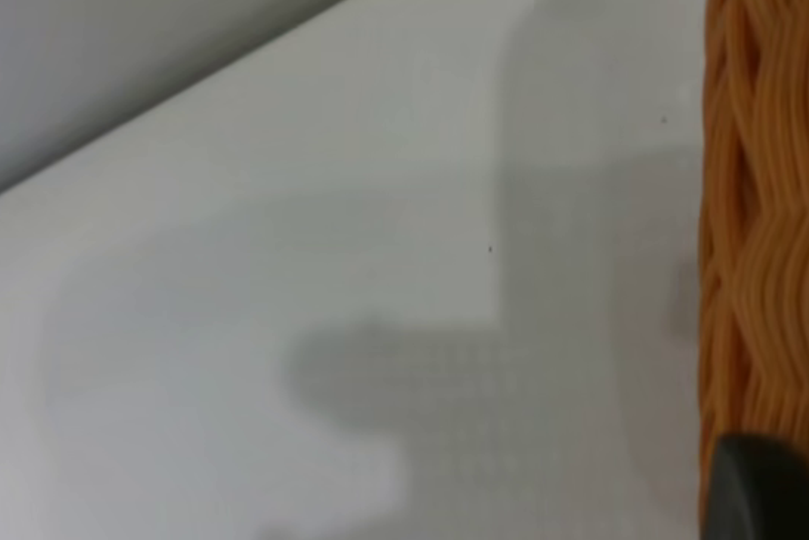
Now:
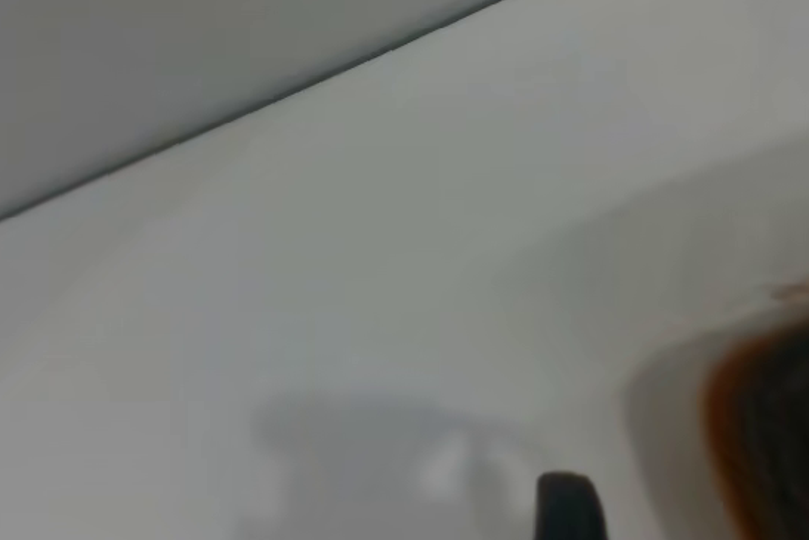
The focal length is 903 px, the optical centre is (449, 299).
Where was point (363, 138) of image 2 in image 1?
[231, 251]
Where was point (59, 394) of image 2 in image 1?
out of view
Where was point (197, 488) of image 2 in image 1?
out of view
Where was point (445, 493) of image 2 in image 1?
out of view
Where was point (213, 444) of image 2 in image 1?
out of view
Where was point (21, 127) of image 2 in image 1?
out of view
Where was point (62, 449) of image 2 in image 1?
out of view
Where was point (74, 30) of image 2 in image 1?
out of view
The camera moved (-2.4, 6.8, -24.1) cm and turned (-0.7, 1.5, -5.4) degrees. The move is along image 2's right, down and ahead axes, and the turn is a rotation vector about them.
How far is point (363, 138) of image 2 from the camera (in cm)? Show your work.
In image 1: (231, 251)
Lens distortion: small
Corrected for the turn = (231, 251) rotated by (0.7, -1.5, 5.4) degrees = (212, 218)
Disparity in x = 212 − 363 = -151 px
Pixels from centre = 212 − 449 = -237 px
Depth = (focal length × move right − pixels from centre × move ahead) / disparity = (903 × (-2.4) − (-237) × (-24.1)) / (-151) = (-2167.2 − 5711.7) / (-151) = -7878.9 / (-151) = 52.2 cm
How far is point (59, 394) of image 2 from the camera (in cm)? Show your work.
In image 1: out of view, so can't triangulate
Depth ≈ 49.9 cm
